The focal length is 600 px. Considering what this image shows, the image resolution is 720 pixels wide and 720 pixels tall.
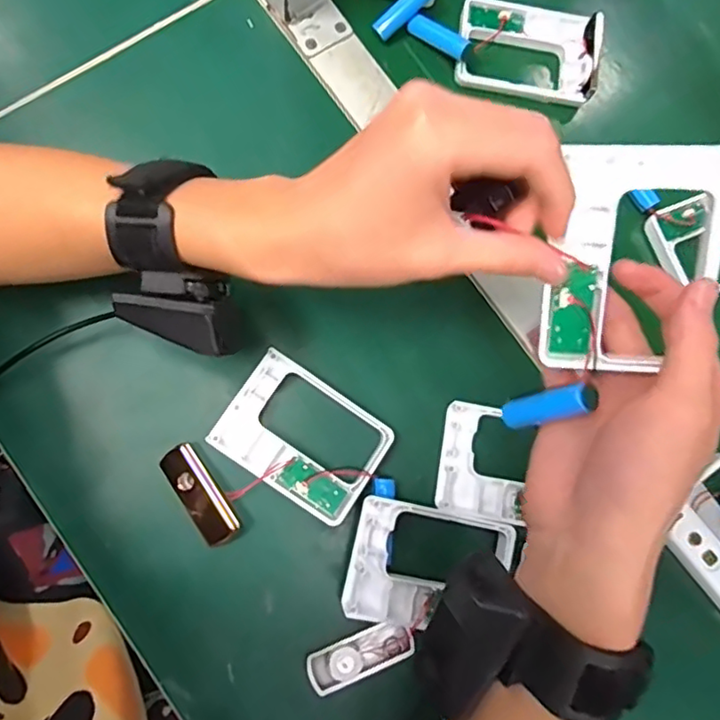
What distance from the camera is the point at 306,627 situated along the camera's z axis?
0.359 metres

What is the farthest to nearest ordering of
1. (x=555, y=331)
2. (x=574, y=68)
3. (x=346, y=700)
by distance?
(x=574, y=68) > (x=346, y=700) > (x=555, y=331)

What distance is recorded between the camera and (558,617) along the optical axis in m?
0.251

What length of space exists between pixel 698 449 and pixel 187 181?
243 millimetres

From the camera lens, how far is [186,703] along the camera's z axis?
0.347 meters

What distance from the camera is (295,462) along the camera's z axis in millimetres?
361

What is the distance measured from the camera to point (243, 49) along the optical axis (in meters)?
0.411

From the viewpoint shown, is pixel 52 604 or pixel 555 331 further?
pixel 52 604

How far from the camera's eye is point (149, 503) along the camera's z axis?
36.4 centimetres

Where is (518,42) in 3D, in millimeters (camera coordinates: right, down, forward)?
(115, -231, 427)

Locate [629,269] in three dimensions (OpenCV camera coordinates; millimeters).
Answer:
(116, -39, 259)

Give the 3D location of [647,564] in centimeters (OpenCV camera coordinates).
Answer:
(11.1, 7.9, 23.7)

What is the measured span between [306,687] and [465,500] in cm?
14.1

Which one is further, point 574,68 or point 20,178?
point 574,68

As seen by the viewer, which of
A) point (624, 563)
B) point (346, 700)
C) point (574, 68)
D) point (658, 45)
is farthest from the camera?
point (658, 45)

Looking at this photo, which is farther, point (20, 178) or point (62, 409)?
point (62, 409)

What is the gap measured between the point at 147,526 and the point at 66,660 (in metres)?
0.077

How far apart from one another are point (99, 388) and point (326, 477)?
5.92 inches

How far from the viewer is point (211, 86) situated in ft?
1.388

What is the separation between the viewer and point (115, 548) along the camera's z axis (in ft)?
1.171

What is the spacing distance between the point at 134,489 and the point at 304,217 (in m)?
0.213

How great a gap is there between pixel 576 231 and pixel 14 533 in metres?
0.384

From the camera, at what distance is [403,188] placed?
0.724 feet
